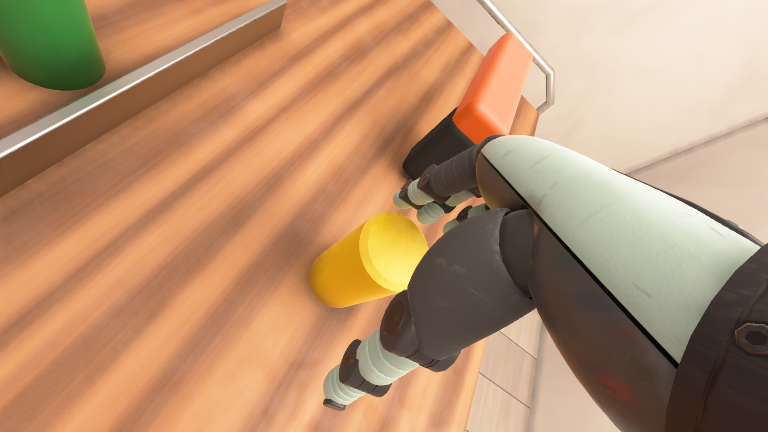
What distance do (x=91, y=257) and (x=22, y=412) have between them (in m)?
0.09

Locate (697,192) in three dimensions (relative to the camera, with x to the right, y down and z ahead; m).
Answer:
(1.415, -0.106, 1.369)

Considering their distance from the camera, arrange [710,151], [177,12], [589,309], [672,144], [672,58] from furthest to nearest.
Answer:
1. [672,144]
2. [710,151]
3. [672,58]
4. [177,12]
5. [589,309]

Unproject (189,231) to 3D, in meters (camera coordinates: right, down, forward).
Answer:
(-0.155, 0.012, 0.242)

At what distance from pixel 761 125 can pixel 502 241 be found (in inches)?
82.51

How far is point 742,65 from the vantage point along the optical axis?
1.25m

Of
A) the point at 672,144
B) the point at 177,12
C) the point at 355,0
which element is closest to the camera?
the point at 177,12

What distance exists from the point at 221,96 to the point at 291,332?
233 mm

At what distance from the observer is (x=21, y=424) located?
16.9 cm

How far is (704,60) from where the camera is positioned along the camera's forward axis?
4.220 feet

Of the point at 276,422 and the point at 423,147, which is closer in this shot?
the point at 276,422

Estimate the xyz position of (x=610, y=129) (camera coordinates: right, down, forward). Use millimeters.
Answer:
(1220, -466, 1635)

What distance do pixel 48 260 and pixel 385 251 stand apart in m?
0.22

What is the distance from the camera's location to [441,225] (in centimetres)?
38.4

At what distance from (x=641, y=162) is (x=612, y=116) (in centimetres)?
34.4

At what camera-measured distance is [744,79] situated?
1.28 m

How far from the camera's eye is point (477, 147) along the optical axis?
127 mm

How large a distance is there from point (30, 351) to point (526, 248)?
27.6 cm

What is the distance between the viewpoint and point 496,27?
4.964 ft

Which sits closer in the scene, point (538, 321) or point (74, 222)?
point (74, 222)

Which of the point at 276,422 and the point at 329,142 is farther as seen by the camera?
the point at 329,142

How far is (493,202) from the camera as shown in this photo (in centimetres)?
9.5

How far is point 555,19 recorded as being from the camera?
1394 millimetres
